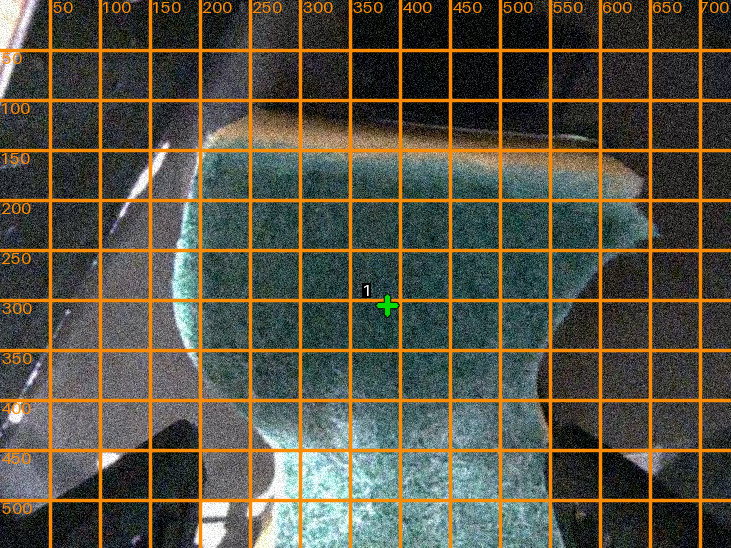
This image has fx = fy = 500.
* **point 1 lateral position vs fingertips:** Right 0.3 centimetres.
